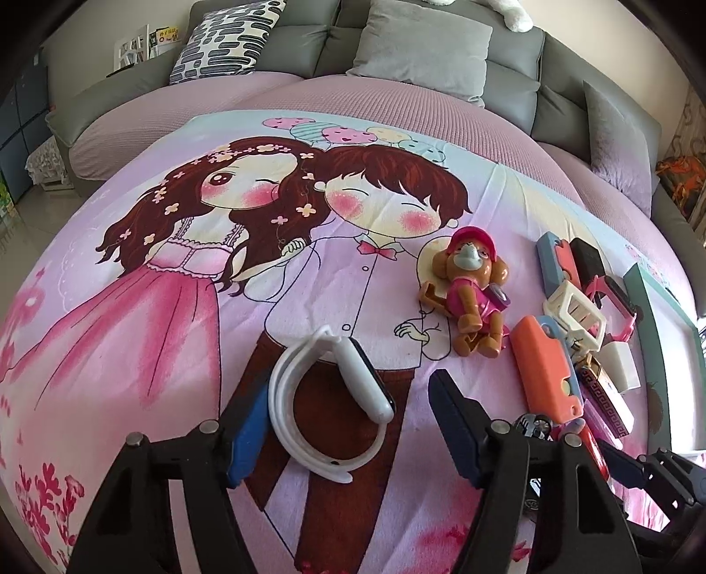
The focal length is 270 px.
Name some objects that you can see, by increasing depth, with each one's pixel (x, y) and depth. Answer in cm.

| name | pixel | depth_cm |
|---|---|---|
| white smartwatch | [359, 375] | 9.6 |
| orange plastic toy | [550, 381] | 11.3 |
| brown monkey toy | [475, 272] | 14.1 |
| orange plastic toy | [565, 259] | 17.7 |

